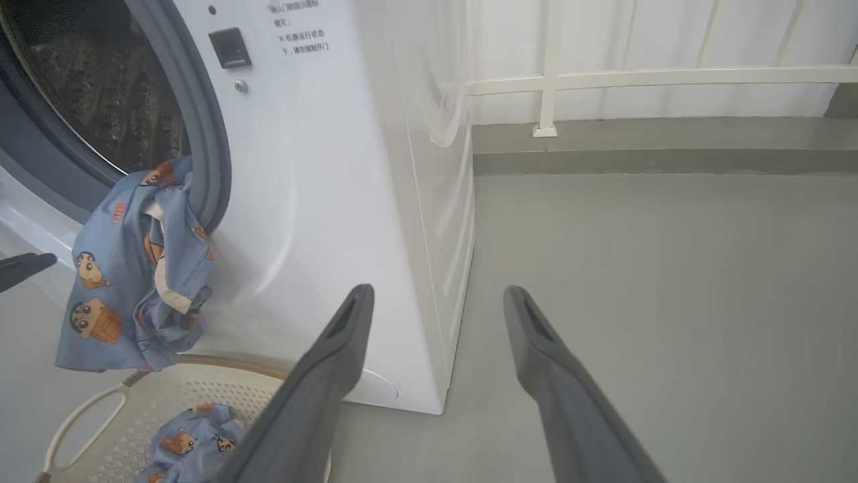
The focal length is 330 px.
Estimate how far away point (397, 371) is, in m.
0.379
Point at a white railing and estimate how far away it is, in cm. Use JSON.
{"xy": [549, 82], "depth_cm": 90.1}
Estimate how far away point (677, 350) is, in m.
0.471
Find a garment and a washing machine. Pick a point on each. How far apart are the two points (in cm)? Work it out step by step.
Garment: at (141, 292), depth ≈ 32.6 cm
Washing machine: at (302, 91), depth ≈ 19.1 cm
Difference across the image ≈ 25.0 cm
Depth difference = 32.6 - 19.1 = 13.5 cm
Total distance = √(difference across the image² + depth difference²) = √(25.0² + 13.5²) = 28.4 cm
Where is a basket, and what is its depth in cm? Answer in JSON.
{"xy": [206, 380], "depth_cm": 45.3}
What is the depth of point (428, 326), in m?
0.336
